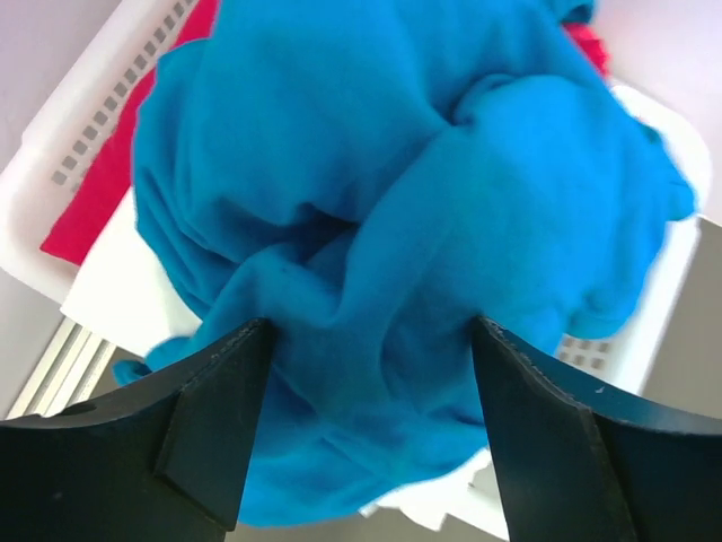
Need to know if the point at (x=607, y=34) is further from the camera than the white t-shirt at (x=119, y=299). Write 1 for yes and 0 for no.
1

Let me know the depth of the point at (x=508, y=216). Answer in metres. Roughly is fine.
0.13 m.

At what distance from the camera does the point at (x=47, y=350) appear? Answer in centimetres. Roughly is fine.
31 cm.

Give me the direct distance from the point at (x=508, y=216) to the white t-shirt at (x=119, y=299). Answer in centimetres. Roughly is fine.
17 cm.

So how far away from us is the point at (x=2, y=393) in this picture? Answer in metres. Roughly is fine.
0.30 m.

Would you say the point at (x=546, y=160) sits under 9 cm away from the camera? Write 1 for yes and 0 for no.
0

